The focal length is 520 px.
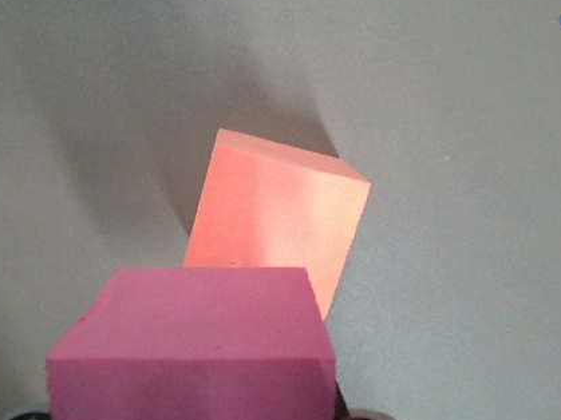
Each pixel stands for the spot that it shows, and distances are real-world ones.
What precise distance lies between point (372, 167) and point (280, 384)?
16.7cm

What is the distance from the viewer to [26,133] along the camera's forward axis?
0.238 meters

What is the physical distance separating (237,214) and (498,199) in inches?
5.79

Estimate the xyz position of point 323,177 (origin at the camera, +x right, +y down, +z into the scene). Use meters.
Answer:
(0.016, -0.012, 0.198)

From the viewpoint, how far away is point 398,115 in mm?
255

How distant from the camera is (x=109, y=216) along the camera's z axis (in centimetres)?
25.3

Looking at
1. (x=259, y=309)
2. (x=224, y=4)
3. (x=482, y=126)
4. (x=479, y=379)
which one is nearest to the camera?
(x=259, y=309)

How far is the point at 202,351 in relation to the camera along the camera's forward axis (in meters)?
0.110

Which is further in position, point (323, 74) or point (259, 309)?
point (323, 74)

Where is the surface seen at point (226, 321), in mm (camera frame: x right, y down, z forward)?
(-13, 27, 124)

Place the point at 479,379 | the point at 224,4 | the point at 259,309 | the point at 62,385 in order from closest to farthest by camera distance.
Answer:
the point at 62,385 < the point at 259,309 < the point at 224,4 < the point at 479,379

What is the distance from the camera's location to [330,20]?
24.0 cm

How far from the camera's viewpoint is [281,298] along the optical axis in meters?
0.139

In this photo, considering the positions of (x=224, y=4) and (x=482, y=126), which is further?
(x=482, y=126)

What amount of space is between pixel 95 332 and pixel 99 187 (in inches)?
5.73

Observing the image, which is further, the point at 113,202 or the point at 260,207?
the point at 113,202

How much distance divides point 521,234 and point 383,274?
0.074 meters

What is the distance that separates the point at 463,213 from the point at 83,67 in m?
0.200

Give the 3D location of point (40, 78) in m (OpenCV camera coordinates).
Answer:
(-0.112, -0.061, 0.232)

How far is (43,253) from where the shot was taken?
0.833 feet

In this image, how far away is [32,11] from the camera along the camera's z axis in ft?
0.738

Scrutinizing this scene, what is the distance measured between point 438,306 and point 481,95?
4.39 inches

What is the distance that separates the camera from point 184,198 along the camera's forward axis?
10.03 inches
